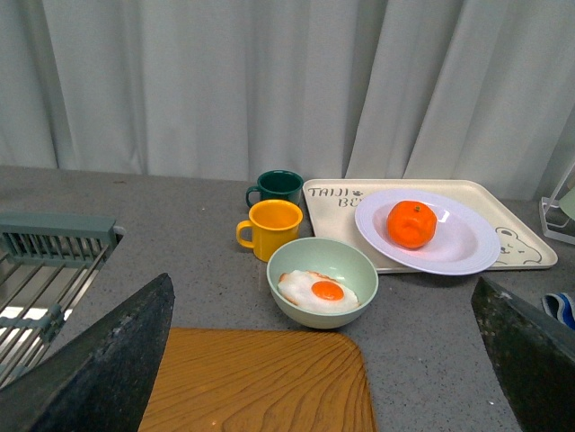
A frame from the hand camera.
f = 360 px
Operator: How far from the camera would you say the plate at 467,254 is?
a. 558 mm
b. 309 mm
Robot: a.
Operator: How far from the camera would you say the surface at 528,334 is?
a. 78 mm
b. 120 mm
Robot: a.
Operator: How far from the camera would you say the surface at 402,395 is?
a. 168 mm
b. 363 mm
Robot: b.
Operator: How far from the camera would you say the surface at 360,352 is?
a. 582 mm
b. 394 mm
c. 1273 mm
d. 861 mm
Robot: b.
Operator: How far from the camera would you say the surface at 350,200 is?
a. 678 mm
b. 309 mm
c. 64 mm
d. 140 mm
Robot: a.
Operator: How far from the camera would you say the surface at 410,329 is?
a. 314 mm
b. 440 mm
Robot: b.
